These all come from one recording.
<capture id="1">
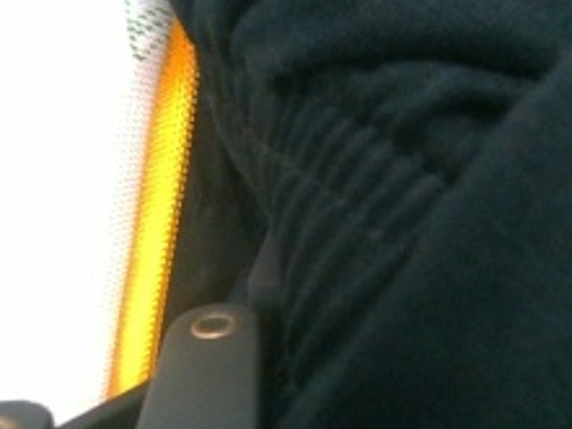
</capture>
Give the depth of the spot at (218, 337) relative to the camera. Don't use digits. Eighty-four millimetres
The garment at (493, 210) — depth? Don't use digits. Sixty-four millimetres
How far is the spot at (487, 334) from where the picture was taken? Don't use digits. Sixty-one millimetres
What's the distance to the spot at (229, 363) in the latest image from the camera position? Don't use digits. Eighty millimetres
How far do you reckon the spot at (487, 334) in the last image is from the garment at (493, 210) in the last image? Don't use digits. Fourteen millimetres
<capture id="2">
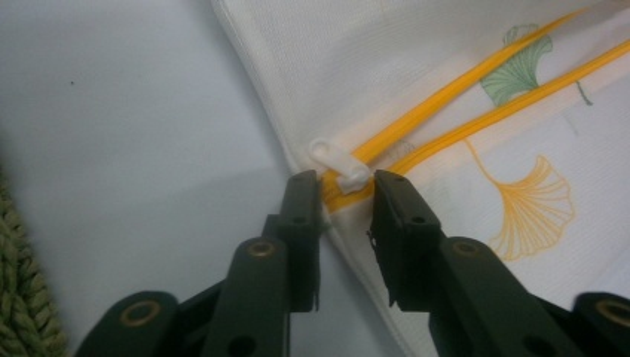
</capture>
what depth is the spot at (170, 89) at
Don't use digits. One hundred eight millimetres
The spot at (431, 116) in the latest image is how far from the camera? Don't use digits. One hundred forty-two millimetres
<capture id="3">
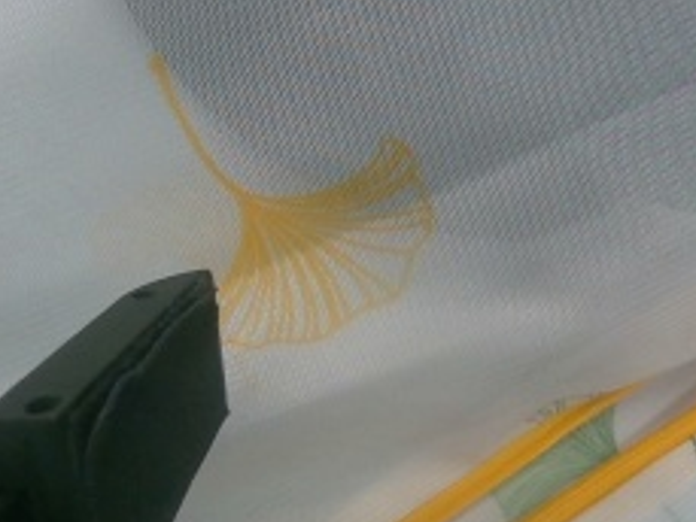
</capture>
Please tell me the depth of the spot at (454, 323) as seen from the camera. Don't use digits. One hundred fifty-nine millimetres
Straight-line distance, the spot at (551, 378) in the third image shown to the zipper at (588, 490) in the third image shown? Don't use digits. Twenty-seven millimetres
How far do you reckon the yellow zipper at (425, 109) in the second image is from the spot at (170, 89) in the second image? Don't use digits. One hundred millimetres
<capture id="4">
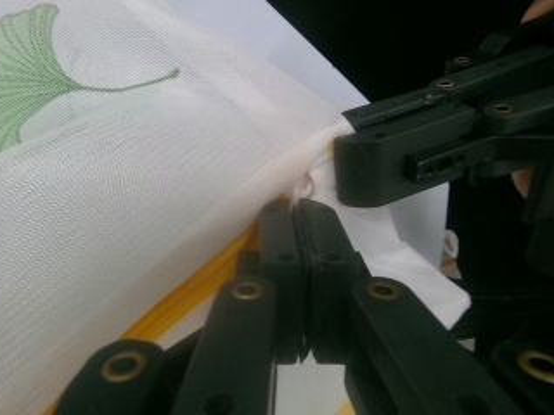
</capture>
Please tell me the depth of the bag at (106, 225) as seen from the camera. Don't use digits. One hundred millimetres
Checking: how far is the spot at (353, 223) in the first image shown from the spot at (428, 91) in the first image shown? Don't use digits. Twenty-one millimetres
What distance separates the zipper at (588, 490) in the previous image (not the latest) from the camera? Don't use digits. One hundred forty-eight millimetres
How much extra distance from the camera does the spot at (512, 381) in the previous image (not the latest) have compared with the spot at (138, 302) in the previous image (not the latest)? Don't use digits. Sixty-seven millimetres
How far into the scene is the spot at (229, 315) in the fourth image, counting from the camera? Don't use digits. Sixty-three millimetres
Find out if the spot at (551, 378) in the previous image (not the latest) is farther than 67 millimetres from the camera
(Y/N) Y
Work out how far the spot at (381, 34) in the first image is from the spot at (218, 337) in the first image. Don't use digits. Fifty millimetres
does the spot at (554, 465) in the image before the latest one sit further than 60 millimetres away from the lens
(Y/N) Y
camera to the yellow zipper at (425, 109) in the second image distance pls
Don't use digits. One hundred thirty-seven millimetres
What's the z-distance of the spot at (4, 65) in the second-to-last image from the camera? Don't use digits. One hundred sixty-seven millimetres
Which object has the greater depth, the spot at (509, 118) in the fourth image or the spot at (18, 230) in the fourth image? The spot at (509, 118) in the fourth image
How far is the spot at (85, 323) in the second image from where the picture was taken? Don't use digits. Eighty-nine millimetres
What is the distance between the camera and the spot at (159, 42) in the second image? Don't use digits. One hundred ten millimetres
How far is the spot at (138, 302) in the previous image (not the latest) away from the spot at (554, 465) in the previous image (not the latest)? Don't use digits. One hundred five millimetres
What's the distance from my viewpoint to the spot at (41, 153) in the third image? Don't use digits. One hundred fifty-nine millimetres
